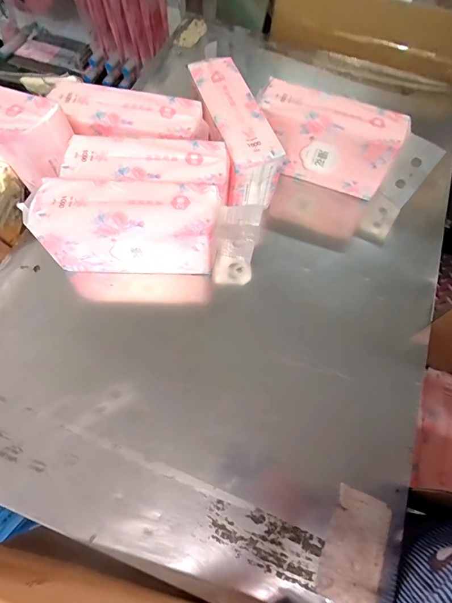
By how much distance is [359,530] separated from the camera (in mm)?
453

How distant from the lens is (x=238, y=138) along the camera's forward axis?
55.9 centimetres

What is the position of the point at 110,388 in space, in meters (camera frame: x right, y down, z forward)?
(-0.173, 0.130, 0.526)

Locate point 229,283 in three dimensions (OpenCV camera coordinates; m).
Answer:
(0.007, -0.035, 0.688)

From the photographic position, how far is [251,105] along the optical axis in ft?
1.964

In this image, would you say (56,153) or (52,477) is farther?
(56,153)

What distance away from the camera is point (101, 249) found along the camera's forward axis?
533mm

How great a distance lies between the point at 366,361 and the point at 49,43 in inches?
83.91

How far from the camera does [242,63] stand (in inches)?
47.96

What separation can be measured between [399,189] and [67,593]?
2.562 feet

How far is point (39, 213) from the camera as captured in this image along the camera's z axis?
0.485m

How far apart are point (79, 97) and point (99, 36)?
1200 millimetres

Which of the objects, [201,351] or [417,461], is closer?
[201,351]

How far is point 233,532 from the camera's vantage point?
17.57 inches

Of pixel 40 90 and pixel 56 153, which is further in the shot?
pixel 40 90

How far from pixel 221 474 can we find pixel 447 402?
19.05 inches

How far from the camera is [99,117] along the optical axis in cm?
56.8

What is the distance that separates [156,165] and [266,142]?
17.8 centimetres

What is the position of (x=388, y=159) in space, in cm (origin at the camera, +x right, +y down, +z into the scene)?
(27.9, -24.5, 60.5)

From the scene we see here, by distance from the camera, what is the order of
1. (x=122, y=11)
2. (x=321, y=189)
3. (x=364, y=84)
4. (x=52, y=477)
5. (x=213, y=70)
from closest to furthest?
1. (x=52, y=477)
2. (x=213, y=70)
3. (x=321, y=189)
4. (x=364, y=84)
5. (x=122, y=11)

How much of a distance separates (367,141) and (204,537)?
640 millimetres

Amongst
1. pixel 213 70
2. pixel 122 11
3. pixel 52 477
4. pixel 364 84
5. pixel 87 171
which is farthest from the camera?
pixel 122 11

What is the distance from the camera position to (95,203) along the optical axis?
48.8 cm
